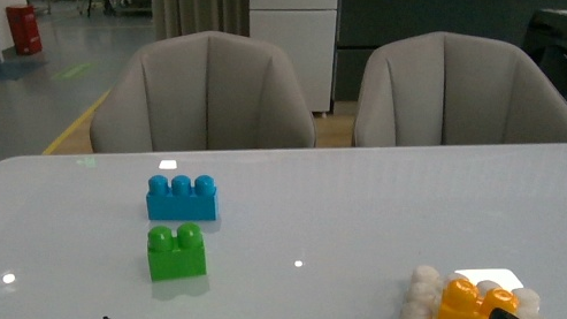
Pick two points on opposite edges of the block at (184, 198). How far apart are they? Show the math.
Physical size: about 9.7 cm
Opposite edges: (146, 198), (216, 198)
Size in pixels = 216 - 146 = 70 px
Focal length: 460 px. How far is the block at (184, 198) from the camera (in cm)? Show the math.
Depth = focal length * physical size / size in pixels = 460 * 9.7 / 70 = 63.7 cm
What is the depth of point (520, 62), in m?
1.012
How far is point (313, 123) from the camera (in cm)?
97.1
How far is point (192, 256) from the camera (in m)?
0.519
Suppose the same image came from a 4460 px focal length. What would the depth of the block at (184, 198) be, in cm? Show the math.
Depth = focal length * physical size / size in pixels = 4460 * 9.7 / 70 = 618.0 cm
